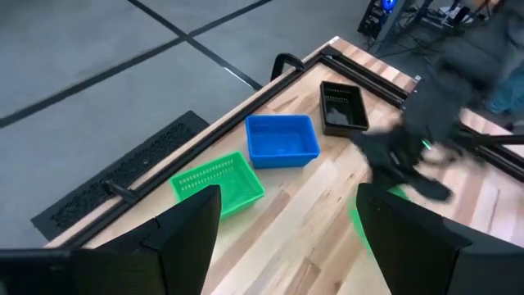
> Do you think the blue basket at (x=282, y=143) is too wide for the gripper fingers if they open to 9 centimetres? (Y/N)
Y
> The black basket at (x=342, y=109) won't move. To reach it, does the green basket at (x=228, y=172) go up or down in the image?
up
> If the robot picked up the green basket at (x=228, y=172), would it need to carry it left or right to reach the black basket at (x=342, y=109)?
right
